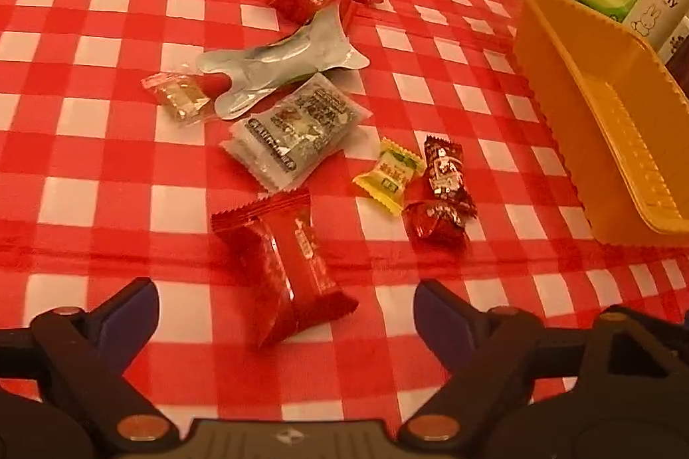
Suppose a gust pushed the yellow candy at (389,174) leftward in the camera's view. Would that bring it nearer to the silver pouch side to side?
yes
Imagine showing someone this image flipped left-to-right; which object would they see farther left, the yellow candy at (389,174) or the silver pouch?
the yellow candy
